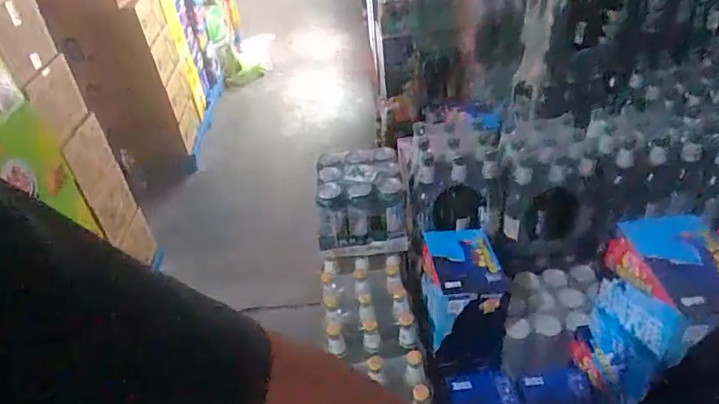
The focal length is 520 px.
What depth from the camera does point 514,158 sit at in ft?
3.79

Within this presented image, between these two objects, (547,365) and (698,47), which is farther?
(698,47)

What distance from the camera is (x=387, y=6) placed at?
2504mm

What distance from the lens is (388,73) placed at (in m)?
2.73

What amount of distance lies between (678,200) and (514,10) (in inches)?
50.95

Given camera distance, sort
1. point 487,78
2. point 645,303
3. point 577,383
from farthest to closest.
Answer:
point 487,78, point 577,383, point 645,303

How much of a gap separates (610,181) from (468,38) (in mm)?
1350

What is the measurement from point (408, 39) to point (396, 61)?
14.0 centimetres

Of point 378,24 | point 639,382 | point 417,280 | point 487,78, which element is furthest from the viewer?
point 378,24

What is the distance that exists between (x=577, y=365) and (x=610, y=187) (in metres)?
0.41

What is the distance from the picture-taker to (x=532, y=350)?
3.539ft

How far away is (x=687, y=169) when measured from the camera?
1128mm

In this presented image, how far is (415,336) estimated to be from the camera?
106.4 cm

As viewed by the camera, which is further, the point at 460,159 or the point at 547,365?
the point at 460,159

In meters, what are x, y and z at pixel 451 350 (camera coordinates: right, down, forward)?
(0.188, 0.306, 1.070)

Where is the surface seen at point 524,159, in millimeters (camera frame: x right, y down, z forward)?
(363, -94, 1148)

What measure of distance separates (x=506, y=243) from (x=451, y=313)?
0.27 metres

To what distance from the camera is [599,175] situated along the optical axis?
1.17 metres

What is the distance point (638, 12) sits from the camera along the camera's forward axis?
1362 mm

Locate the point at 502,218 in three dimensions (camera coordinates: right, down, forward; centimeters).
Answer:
(32.7, 3.7, 119.5)

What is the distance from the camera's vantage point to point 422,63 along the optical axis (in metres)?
2.42

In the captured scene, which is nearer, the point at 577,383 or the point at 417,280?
the point at 577,383

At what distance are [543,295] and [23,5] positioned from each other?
1.69 m
